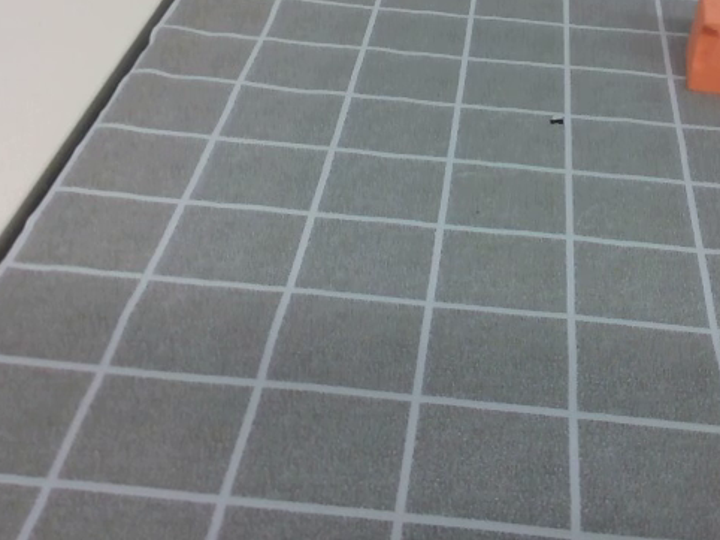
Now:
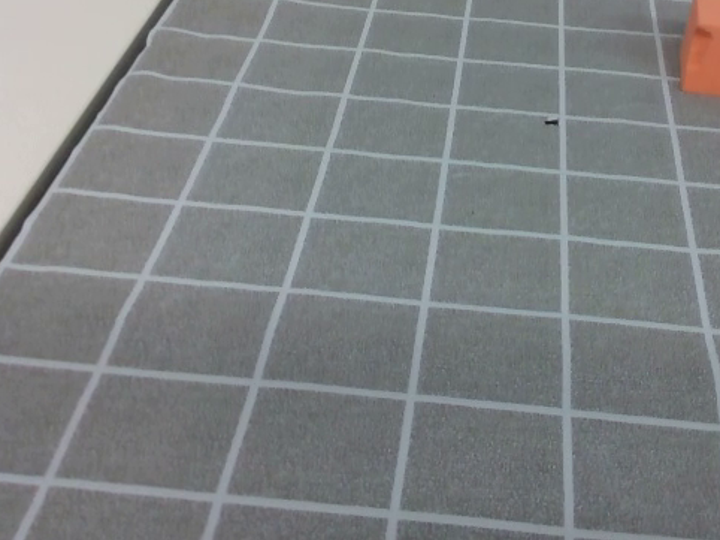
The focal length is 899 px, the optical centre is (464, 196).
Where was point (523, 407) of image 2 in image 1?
[529, 409]
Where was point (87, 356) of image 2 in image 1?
[90, 356]
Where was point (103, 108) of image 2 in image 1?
[106, 106]
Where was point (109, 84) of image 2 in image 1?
[112, 82]
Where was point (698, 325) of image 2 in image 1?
[705, 326]
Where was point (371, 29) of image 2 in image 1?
[375, 27]
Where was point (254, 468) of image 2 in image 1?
[258, 470]
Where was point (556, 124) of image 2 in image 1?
[561, 123]
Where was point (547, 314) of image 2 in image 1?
[553, 315]
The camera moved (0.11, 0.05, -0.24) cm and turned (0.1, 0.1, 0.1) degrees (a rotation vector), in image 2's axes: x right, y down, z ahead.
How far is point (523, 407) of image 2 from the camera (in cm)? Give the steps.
Same point in image 1: (529, 409)
Lens distortion: small
With the camera's turn undone = (529, 409) rotated by (-0.1, -0.1, -0.1) degrees = (528, 411)
Shift in x = 528 − 523 = 5 px, too small to triangulate
Depth ≈ 29.3 cm
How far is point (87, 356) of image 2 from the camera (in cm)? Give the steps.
Same point in image 1: (90, 356)
Lens distortion: small
With the camera's turn undone = (90, 356) rotated by (-0.1, -0.1, -0.1) degrees = (88, 358)
Shift in y = 358 − 356 = 2 px, too small to triangulate
Depth ≈ 30.1 cm
